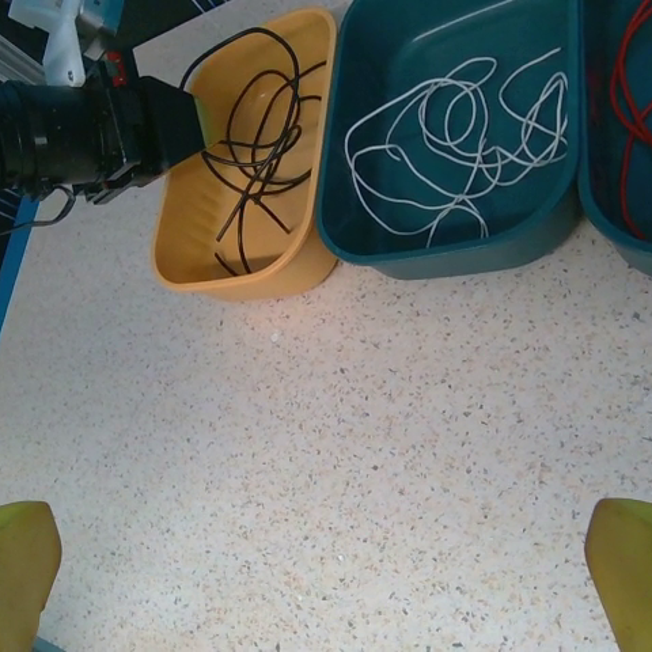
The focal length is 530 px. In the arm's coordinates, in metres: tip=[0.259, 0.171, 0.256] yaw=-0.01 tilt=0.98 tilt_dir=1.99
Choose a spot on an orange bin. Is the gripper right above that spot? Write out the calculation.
Orange bin: pixel (291, 261)
Spot straight below the gripper: (561, 542)
Error right in the picture ≈ -0.131 m
Error up in the picture ≈ 0.183 m
Picture right, in the arm's axes = (cos(yaw), sin(yaw)) = (cos(-0.01), sin(-0.01)) = (1.000, -0.010)
Picture up, in the arm's axes = (-sin(yaw), cos(yaw)) = (0.010, 1.000)
Move = error right × picture right + error up × picture up = -0.131 × (1.000, -0.010) + 0.183 × (0.010, 1.000) = (-0.129, 0.184) m
New position = tip + move = (0.259, 0.171) + (-0.129, 0.184) = (0.130, 0.355) m
Distance to move = √((-0.129)² + 0.184²) = 0.225 m
Lined up (within 0.02 m)? 0.225 ≥ 0.02, so no
